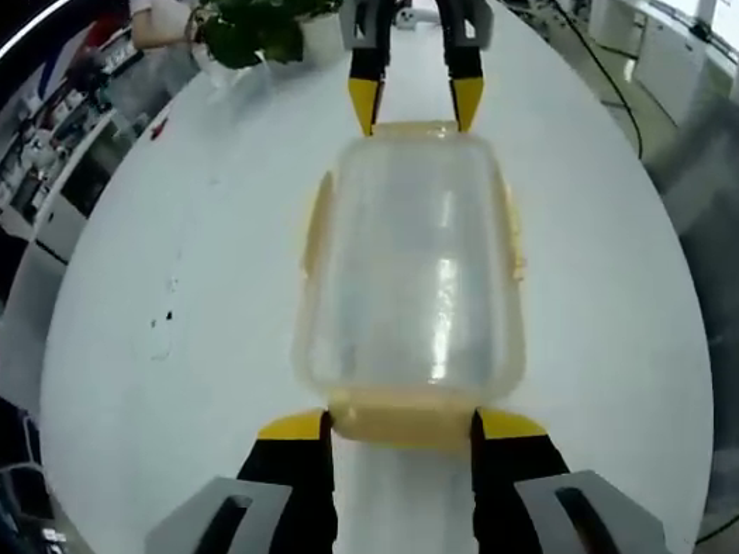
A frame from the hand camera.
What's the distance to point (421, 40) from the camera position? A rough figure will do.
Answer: Depth: 50 centimeters.
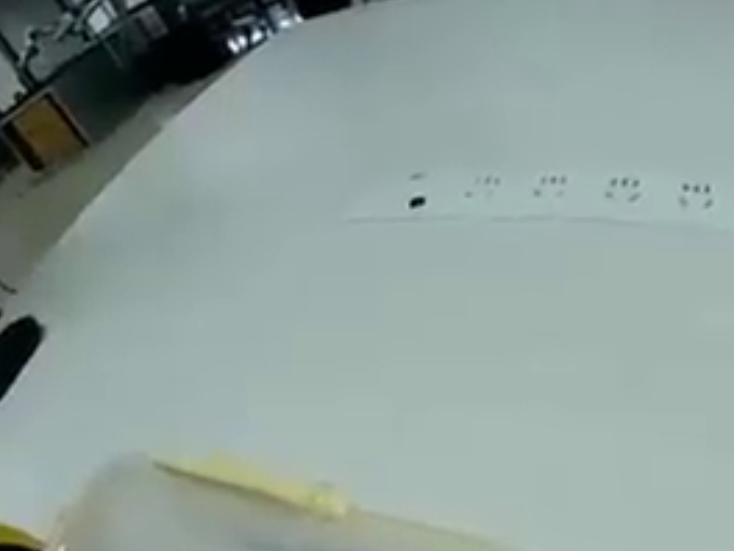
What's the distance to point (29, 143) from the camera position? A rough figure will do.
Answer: Depth: 431 centimeters.
